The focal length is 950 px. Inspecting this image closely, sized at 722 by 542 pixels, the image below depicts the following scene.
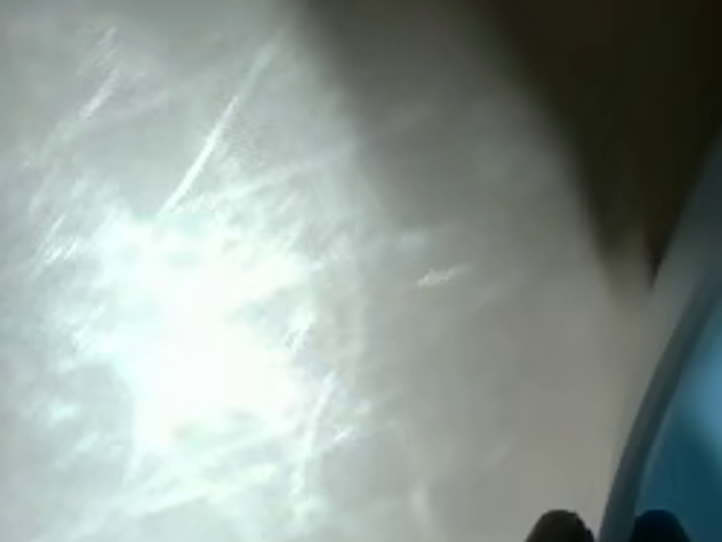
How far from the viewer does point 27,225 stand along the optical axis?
4.47 inches

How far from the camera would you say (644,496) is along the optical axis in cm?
8.9

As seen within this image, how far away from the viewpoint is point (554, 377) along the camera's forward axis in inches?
4.76

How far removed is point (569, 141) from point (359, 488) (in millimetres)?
57

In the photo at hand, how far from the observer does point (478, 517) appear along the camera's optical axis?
5.31 inches

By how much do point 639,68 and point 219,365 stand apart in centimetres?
6.2

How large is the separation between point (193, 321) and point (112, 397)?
0.015 metres

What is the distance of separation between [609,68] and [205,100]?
42 millimetres

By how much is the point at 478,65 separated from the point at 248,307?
0.132 ft

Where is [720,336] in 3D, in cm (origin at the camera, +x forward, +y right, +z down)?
(9.0, 3.6, 0.7)

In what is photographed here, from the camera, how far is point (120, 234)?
11.3 cm

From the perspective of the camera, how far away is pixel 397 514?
13.5cm

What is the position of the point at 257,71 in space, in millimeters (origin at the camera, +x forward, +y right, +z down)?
(102, -10, -21)

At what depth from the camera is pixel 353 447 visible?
12.9 cm

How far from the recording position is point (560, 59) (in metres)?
0.098

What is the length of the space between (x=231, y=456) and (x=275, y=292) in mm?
26

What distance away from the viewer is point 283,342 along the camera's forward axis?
4.73 inches

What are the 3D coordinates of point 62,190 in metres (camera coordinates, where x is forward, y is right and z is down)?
(0.111, -0.031, -0.009)
